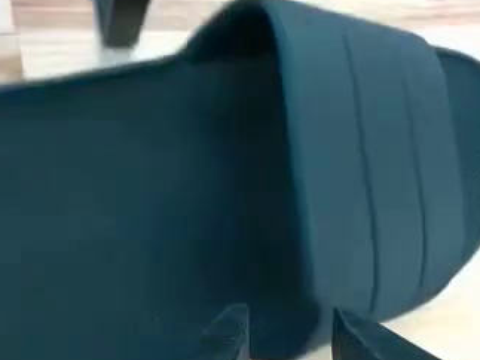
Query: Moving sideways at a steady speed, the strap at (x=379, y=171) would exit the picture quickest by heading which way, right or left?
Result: right
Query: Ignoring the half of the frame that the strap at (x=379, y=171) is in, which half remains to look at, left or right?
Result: left
